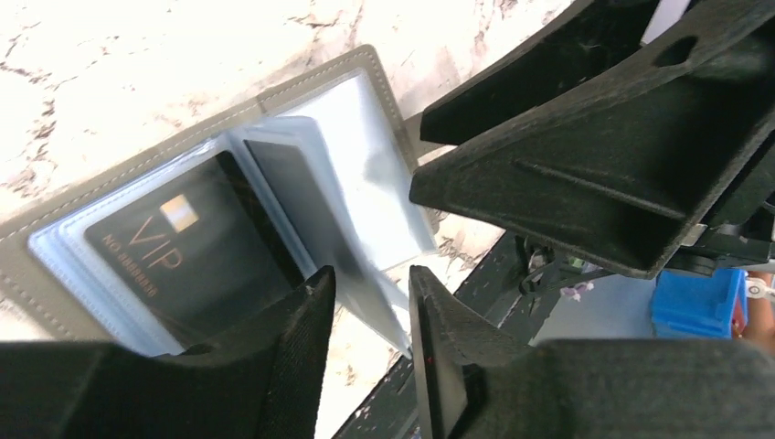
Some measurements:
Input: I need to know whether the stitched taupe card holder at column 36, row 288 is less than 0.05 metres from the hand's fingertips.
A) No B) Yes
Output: A
